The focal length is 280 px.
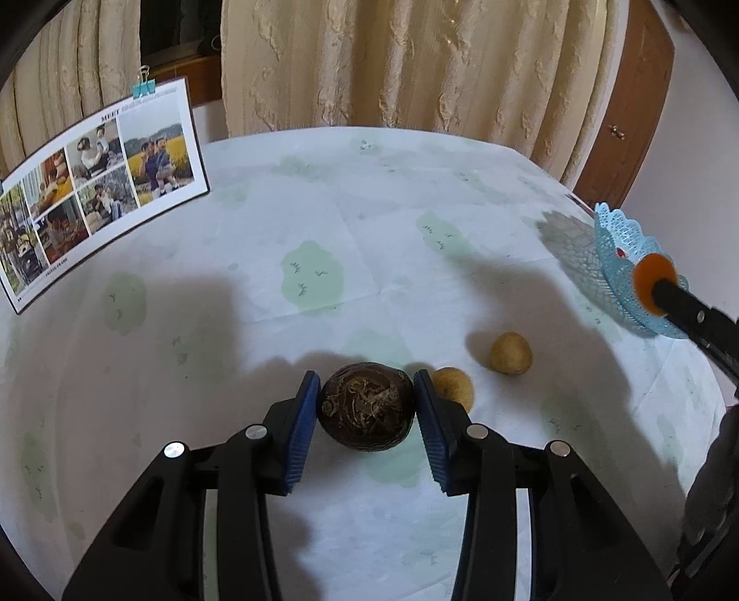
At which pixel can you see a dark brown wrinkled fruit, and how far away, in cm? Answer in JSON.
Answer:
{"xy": [367, 411], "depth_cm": 10.2}

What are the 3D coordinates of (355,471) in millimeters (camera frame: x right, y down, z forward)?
(-5, 79, 118)

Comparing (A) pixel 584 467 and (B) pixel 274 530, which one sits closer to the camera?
(A) pixel 584 467

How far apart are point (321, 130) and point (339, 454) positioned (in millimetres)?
389

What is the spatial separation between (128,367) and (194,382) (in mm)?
55

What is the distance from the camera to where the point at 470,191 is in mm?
311

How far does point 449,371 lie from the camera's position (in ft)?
0.456

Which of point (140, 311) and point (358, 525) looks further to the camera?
point (140, 311)

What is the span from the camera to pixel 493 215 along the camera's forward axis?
0.282 metres

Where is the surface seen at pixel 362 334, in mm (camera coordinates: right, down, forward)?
(-2, 18, 169)

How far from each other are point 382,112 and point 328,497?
0.639 meters

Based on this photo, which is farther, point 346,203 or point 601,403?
point 346,203

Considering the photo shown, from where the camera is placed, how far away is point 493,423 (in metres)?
0.138

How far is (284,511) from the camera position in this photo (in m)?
0.101

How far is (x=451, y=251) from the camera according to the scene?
22.9cm

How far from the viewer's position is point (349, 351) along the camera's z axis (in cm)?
16.1

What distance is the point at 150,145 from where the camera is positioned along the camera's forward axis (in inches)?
7.44

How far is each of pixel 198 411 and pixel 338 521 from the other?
90 millimetres

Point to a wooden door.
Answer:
[619,115]

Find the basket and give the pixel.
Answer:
(614, 249)

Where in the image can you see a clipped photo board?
[106, 185]
